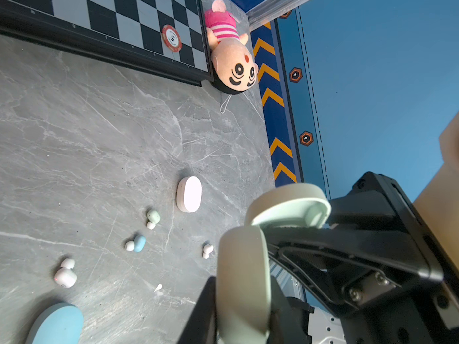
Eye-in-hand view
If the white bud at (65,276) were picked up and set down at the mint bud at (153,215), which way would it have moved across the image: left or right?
right
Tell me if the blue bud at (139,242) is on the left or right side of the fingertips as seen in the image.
left
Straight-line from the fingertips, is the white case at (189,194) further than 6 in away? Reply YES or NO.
YES
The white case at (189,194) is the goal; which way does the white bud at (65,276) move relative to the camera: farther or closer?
farther
